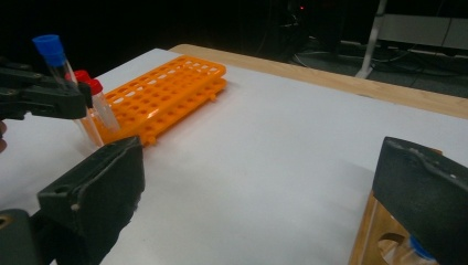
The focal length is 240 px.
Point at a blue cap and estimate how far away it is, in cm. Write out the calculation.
Location: (48, 42)
Endpoints: (44, 36), (56, 65)
Size in pixels = sqrt((56 - 44)^2 + (65 - 36)^2) = 31 px
Actual size: about 2.2 cm
Distance = focal length * actual size / size in pixels = 240 * 2.2 / 31 = 17.0 cm
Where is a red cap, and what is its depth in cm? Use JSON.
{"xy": [98, 91], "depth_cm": 27.6}
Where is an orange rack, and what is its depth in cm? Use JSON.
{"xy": [150, 102], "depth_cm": 36.8}
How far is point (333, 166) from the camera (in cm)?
29.8
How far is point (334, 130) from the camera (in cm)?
34.6
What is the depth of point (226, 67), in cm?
53.7
